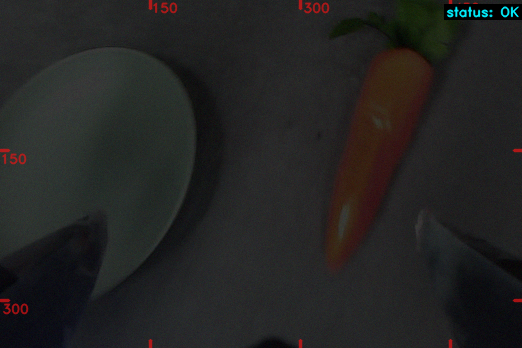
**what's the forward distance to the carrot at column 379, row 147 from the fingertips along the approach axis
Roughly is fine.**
14 cm

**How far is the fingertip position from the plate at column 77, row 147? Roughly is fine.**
29 cm

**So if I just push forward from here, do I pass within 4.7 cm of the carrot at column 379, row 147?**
no

